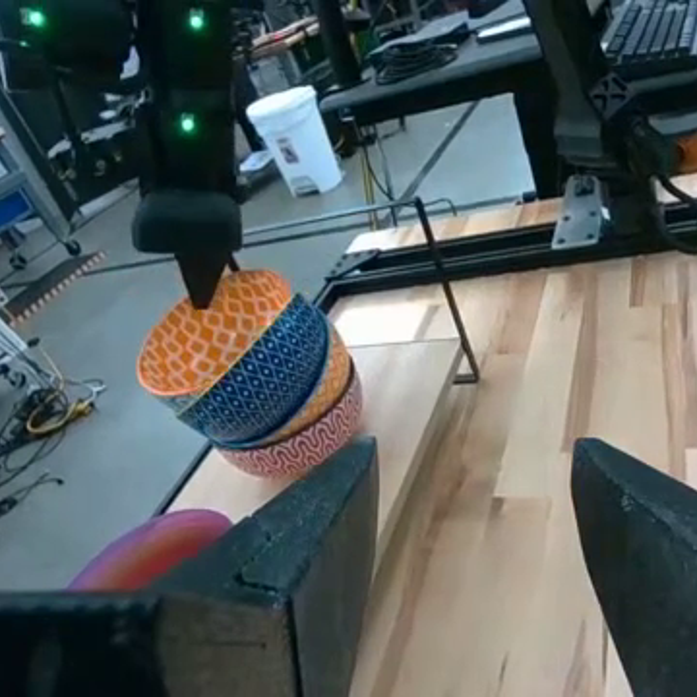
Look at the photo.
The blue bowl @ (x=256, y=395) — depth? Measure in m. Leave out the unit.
0.389
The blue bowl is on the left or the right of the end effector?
left
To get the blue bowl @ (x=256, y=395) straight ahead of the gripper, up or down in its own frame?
down
